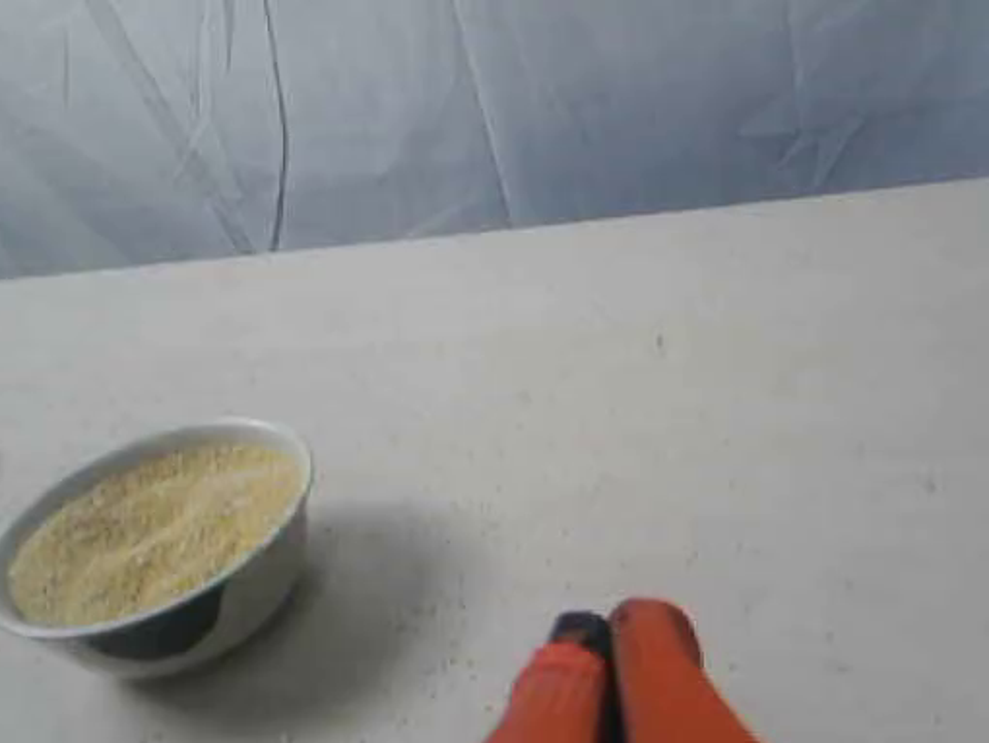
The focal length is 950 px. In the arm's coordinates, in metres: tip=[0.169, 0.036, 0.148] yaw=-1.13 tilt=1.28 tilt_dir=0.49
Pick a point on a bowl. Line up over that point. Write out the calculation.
Bowl: pixel (156, 546)
Spot straight below the gripper: below the image
Error right in the image: about -0.198 m
Error up in the image: about 0.201 m
Image right, in the arm's axes = (cos(yaw), sin(yaw)) = (cos(-1.13), sin(-1.13)) = (0.427, -0.904)
Image up, in the arm's axes = (-sin(yaw), cos(yaw)) = (0.904, 0.427)
Move = error right * image right + error up * image up = -0.198 * (0.427, -0.904) + 0.201 * (0.904, 0.427) = (0.097, 0.265) m
Goal = tip + move = (0.169, 0.036) + (0.097, 0.265) = (0.266, 0.301) m
Distance to move = sqrt(0.097^2 + 0.265^2) = 0.282 m
Lined up before the move (within 0.02 m)? 0.282 >= 0.02, so no
